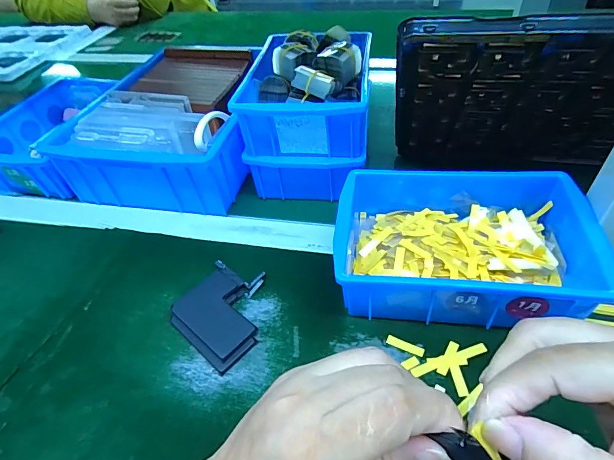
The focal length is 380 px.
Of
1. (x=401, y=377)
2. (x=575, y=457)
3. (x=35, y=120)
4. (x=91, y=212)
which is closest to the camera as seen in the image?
(x=575, y=457)

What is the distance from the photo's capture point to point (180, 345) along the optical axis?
32.1 centimetres

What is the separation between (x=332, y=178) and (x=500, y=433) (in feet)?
1.013

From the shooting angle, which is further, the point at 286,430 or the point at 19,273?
the point at 19,273

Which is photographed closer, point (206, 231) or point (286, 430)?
point (286, 430)

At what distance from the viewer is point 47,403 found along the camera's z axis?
29.9cm

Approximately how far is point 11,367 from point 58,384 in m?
0.048

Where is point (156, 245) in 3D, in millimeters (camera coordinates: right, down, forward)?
(-157, 16, 404)

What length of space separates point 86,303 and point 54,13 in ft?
3.437

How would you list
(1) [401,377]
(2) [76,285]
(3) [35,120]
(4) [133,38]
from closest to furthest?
(1) [401,377] < (2) [76,285] < (3) [35,120] < (4) [133,38]

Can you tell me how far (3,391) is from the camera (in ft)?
1.011

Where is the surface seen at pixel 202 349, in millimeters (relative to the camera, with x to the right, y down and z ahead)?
(-85, 98, 315)

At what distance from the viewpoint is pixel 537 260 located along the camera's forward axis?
1.015 ft

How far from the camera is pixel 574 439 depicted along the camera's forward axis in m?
0.124

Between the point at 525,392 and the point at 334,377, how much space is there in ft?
0.236

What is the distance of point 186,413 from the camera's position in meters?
0.285

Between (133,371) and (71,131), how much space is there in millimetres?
292

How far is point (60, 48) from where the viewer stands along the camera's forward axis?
90.3cm

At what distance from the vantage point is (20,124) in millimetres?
544

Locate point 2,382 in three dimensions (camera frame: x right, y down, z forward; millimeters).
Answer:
(-241, 121, 313)

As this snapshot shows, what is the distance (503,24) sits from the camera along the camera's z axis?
9.58 inches

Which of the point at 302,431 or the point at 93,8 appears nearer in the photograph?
the point at 302,431

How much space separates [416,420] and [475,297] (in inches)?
6.62
